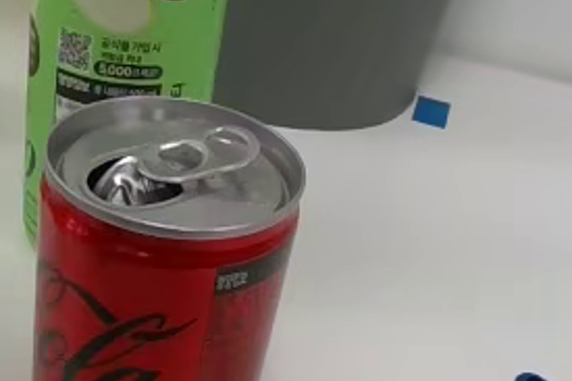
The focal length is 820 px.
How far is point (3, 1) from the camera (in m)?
0.51
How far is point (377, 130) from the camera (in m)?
0.43
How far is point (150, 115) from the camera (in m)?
0.18
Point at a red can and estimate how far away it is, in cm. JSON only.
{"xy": [161, 263], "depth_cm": 14.4}
